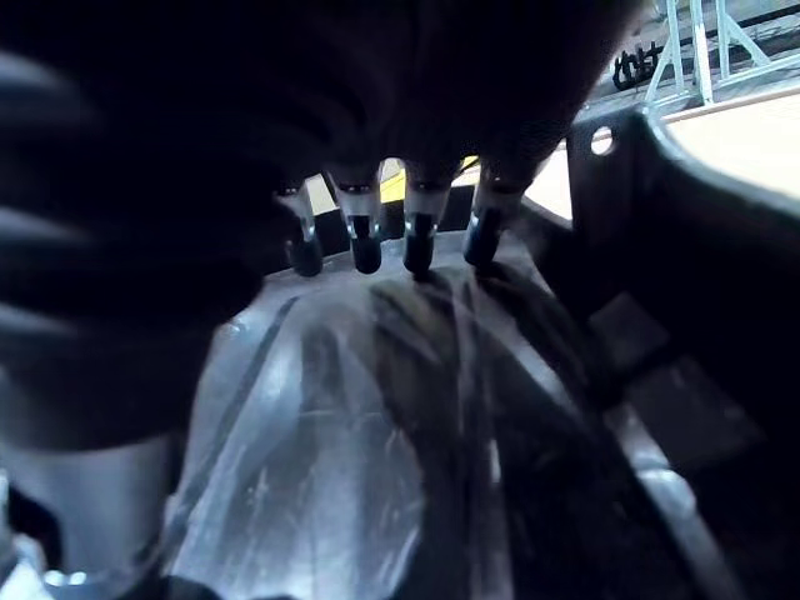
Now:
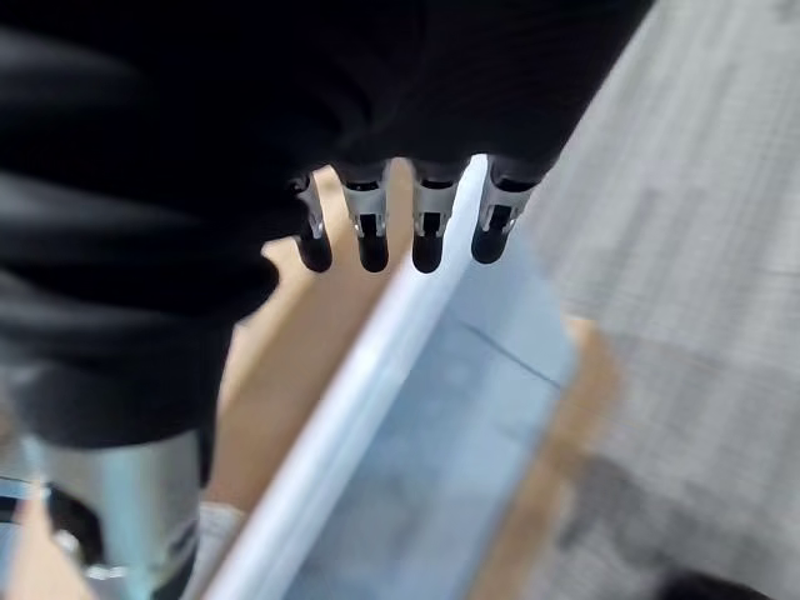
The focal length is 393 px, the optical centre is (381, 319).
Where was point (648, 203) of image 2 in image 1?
out of view
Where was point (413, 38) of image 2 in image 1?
on the gripper
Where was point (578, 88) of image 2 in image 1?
on the gripper
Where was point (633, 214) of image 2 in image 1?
out of view
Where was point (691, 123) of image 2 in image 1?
out of view
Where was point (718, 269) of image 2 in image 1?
out of view
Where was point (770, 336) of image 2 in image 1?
out of view
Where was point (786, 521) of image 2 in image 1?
out of view
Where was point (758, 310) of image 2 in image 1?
out of view
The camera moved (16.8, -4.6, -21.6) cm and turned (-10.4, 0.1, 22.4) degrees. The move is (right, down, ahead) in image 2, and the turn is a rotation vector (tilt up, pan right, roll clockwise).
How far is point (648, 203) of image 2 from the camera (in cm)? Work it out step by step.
Same point in image 1: out of view, so can't triangulate
Depth ≈ 67.5 cm
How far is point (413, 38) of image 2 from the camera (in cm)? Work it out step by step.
Same point in image 1: it moves with the camera, so can't triangulate
Depth ≈ 5.8 cm
